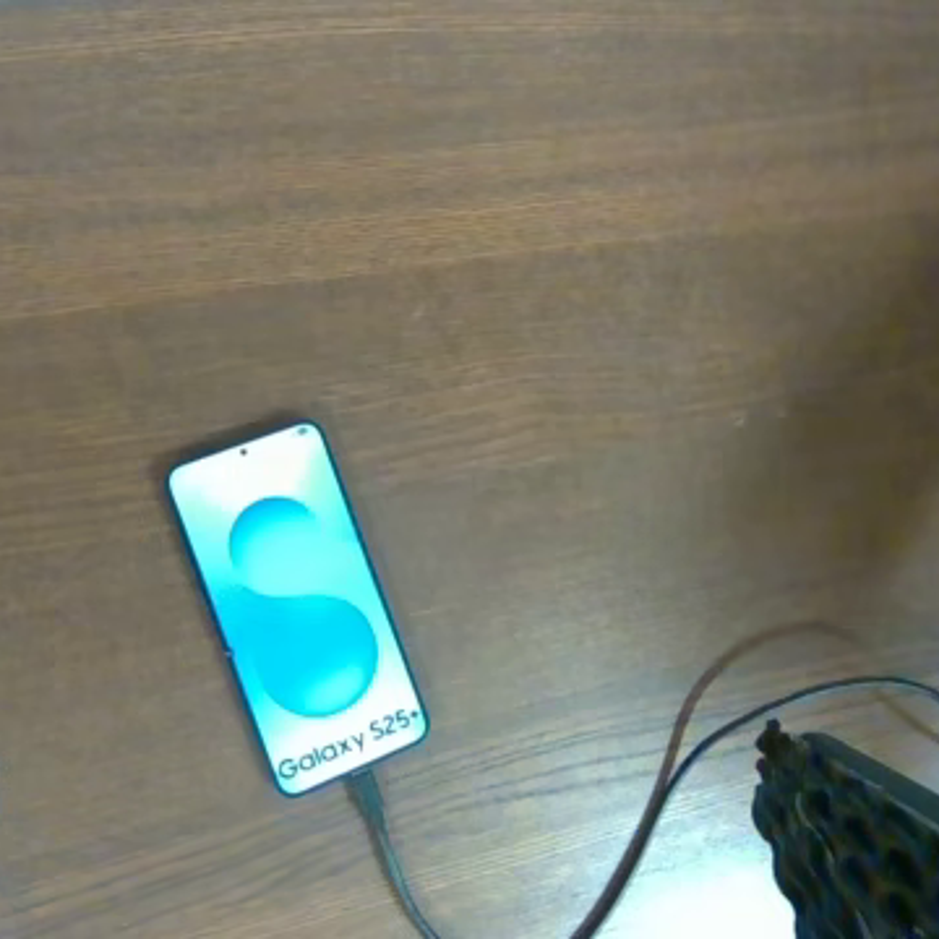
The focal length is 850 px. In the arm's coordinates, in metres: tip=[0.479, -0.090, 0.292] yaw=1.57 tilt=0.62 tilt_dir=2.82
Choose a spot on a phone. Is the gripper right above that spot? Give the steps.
Phone: pixel (288, 575)
Spot straight below the gripper: (242, 627)
Offset right in the image ≈ 0.020 m
Offset up in the image ≈ 0.023 m
Image right, in the arm's axes = (cos(yaw), sin(yaw)) = (cos(1.57), sin(1.57)) = (0.001, 1.000)
Image up, in the arm's axes = (-sin(yaw), cos(yaw)) = (-1.000, 0.001)
Move = offset right × image right + offset up × image up = 0.020 × (0.001, 1.000) + 0.023 × (-1.000, 0.001) = (-0.023, 0.020) m
New position = tip + move = (0.479, -0.090) + (-0.023, 0.020) = (0.456, -0.070) m
Length of the move = √((-0.023)² + 0.020²) = 0.030 m
Lined up (within 0.02 m)? 0.030 ≥ 0.02, so no
